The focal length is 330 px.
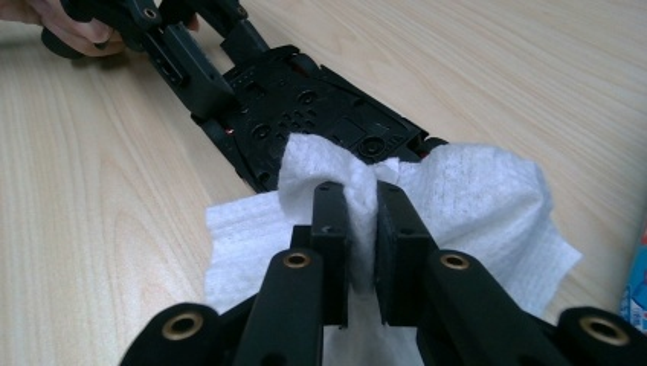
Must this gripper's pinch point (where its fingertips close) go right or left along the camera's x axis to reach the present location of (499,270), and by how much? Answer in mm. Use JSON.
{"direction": "right", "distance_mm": 42}

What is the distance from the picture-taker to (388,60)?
236 mm

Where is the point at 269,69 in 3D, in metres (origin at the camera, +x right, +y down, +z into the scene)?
(-0.029, -0.060, 0.176)

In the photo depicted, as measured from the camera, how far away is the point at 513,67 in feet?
0.76

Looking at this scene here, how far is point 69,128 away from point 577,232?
27.4 centimetres

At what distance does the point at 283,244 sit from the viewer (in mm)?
103

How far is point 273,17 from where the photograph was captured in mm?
275

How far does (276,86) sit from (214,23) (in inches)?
2.65

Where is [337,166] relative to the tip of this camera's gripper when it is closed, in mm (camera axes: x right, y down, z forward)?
(-5, -11, -16)

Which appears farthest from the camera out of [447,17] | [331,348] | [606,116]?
[447,17]

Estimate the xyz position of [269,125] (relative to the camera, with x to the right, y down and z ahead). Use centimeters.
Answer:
(-2.6, -2.7, 15.8)

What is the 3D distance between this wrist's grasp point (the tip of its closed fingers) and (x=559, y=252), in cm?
7.5

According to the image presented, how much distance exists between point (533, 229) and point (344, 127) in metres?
0.08

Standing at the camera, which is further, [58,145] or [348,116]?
[58,145]

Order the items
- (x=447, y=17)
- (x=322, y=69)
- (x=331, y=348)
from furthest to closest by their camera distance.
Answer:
(x=447, y=17)
(x=322, y=69)
(x=331, y=348)

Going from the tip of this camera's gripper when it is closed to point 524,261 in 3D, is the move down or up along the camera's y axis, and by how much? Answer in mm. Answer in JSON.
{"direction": "down", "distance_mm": 18}

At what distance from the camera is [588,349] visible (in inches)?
1.87

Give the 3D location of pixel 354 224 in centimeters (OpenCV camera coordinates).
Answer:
(0.9, 1.2, 9.2)

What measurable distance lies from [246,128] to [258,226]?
2.78 inches

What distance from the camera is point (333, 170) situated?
95 millimetres

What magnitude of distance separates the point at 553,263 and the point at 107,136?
0.22 m

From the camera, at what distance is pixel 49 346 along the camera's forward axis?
0.400 ft

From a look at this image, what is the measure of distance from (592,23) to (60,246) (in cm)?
39.4

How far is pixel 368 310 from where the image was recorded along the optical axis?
9.0 cm

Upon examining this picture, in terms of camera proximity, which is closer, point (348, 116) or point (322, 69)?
point (348, 116)

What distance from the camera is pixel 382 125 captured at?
138 millimetres

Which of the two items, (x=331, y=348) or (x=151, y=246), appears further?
(x=151, y=246)
